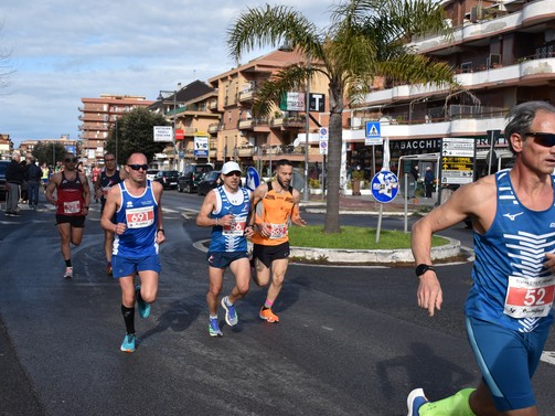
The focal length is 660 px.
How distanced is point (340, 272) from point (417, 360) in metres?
5.48

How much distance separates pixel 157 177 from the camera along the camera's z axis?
51.6 metres

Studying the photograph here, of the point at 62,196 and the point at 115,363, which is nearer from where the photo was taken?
the point at 115,363

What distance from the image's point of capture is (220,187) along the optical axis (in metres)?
7.18

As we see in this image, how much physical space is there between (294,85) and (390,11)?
305 centimetres

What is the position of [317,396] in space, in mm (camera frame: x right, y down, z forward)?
(294, 1397, 4903)

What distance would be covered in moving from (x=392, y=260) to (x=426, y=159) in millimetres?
28537

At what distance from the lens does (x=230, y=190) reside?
7011 millimetres

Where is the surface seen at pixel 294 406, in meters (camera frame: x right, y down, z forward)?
(0.12, 1.40, 4.67)

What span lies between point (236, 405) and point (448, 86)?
1306 cm

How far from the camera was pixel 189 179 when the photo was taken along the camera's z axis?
49.7 meters

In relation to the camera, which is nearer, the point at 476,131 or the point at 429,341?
the point at 429,341

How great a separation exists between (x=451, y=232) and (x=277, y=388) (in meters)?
15.1

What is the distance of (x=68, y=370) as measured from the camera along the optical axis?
5490 millimetres

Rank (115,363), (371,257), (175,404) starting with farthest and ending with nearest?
(371,257)
(115,363)
(175,404)

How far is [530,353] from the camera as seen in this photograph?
330cm

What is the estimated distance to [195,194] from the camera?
155 ft

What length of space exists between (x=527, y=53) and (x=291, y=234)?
97.1ft

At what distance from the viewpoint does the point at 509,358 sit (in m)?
3.12

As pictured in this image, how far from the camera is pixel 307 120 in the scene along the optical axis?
1403 inches

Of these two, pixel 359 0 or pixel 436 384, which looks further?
pixel 359 0

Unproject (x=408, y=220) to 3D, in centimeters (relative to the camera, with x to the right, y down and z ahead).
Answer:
(471, 44, 2380)

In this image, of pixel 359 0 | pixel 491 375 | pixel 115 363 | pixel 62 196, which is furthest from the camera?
pixel 359 0
